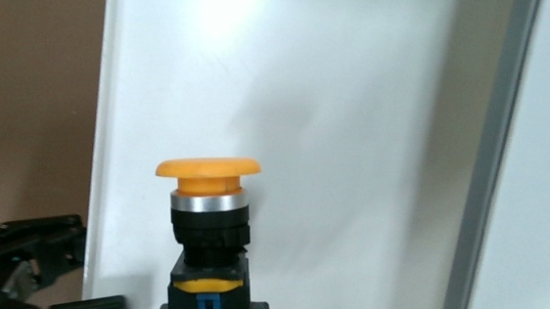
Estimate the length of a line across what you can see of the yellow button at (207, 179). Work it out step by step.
Physical size ≈ 1.2 cm
Opposite edges: (207, 158), (208, 194)
Apparent size = √((208 − 207)² + (194 − 158)²) = 36 px
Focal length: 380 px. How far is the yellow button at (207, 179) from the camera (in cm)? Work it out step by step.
Distance = focal length × physical size / apparent size = 380 × 1.2 / 36 = 12.7 cm
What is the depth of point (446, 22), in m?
0.180
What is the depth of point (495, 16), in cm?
17.7
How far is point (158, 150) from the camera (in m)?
0.194
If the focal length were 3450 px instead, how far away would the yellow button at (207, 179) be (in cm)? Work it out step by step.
Distance = focal length × physical size / apparent size = 3450 × 1.2 / 36 = 115.0 cm
